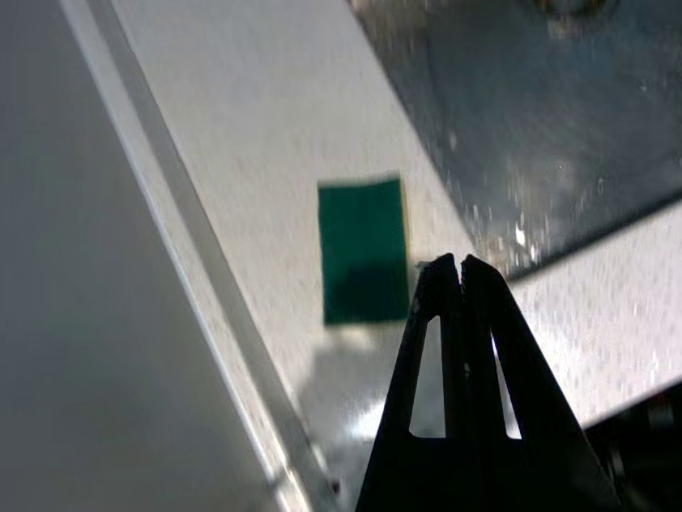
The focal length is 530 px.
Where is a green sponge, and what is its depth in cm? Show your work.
Pixel: (363, 246)
Opposite edges: (360, 184), (367, 322)
Span in the image = sqrt((367 - 360)^2 + (322 - 184)^2) = 138 px
Actual span: about 8.7 cm
Depth = focal length * actual span / span in the image = 530 * 8.7 / 138 = 33.4 cm
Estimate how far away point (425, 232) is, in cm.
34.8
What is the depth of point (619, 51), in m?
0.595
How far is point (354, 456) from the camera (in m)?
0.335
